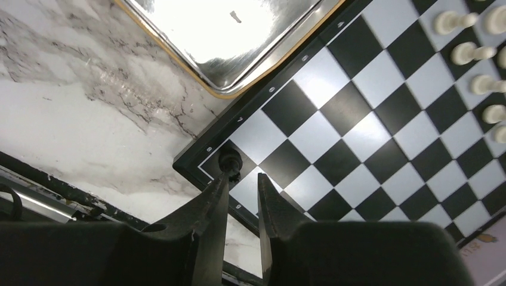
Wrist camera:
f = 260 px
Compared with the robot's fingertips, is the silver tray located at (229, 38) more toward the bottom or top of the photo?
top
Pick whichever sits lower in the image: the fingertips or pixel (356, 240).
pixel (356, 240)
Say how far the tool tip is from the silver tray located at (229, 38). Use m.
0.100 m
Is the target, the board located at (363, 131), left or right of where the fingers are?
right
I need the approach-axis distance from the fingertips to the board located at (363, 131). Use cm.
6.0 cm
